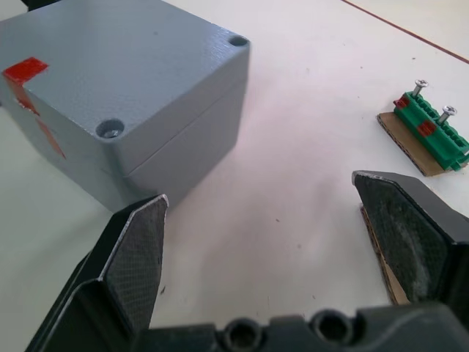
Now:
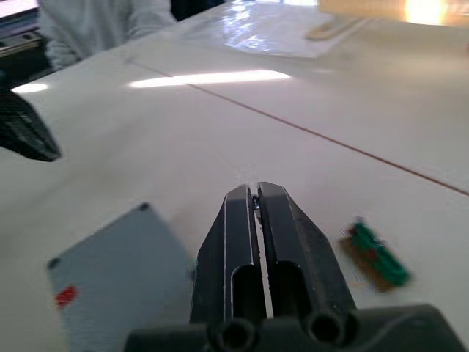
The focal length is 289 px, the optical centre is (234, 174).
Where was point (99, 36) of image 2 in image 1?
out of view
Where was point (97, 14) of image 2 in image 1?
out of view
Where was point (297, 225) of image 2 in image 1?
on the gripper
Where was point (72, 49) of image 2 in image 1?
out of view
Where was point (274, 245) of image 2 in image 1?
on the gripper
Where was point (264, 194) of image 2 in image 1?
on the gripper
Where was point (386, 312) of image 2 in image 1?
on the gripper
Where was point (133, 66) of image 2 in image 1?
out of view
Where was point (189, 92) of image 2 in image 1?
out of view
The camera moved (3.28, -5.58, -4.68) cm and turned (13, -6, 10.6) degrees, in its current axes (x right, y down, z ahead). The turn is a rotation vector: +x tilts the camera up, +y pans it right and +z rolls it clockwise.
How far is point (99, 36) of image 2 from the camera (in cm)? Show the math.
In image 1: out of view, so can't triangulate
Estimated depth ≈ 81.9 cm
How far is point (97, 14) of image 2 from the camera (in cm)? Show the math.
In image 1: out of view, so can't triangulate
Estimated depth ≈ 79.8 cm
